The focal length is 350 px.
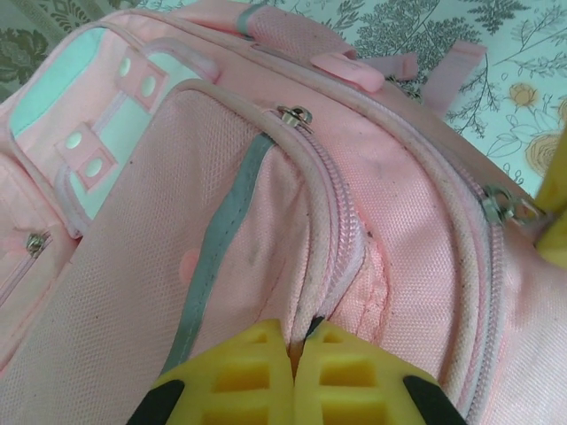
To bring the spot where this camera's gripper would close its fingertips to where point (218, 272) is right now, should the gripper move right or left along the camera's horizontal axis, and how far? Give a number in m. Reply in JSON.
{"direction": "left", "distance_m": 0.023}

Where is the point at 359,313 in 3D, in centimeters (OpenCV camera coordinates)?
(2.0, 2.8, 9.4)

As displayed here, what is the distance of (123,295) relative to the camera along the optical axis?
11.8cm

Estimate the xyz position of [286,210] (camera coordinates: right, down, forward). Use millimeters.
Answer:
(0, -1, 95)

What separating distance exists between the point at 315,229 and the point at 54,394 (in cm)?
10.9

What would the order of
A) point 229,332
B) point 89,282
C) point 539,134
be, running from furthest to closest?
point 539,134, point 89,282, point 229,332

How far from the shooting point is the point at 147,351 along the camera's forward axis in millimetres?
115

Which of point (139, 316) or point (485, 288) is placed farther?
point (139, 316)

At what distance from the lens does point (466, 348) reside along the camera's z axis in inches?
3.47

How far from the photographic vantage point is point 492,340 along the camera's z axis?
9.0cm

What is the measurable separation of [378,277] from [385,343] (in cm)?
1.8

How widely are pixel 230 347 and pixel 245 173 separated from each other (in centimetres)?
5.2

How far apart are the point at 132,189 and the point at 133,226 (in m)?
0.01

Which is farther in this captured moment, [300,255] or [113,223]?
[113,223]

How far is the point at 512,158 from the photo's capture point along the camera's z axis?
0.24m

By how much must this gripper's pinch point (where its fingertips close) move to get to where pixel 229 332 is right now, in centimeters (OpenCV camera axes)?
(-1.8, 0.1, 0.7)

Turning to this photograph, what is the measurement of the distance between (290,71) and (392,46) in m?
0.22

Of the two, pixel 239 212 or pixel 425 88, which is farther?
pixel 425 88

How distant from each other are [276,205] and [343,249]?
0.90 inches

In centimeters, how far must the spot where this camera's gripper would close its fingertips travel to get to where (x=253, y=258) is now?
2.5

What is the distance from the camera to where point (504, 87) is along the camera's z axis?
0.27 meters

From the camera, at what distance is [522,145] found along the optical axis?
24.7cm

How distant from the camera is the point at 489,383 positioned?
3.55 inches

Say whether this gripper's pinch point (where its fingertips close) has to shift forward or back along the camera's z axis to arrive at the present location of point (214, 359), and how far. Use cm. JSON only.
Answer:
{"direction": "back", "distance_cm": 2.3}

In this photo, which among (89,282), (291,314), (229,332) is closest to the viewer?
(291,314)

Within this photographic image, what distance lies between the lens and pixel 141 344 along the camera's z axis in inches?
4.52

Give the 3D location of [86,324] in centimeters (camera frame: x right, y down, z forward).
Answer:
(-6.9, 3.8, 11.7)
